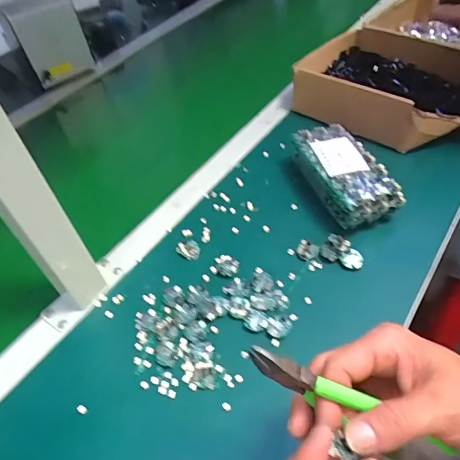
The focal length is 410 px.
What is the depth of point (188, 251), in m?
0.49
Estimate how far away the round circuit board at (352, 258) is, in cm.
46.9
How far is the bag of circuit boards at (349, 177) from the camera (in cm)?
53.4
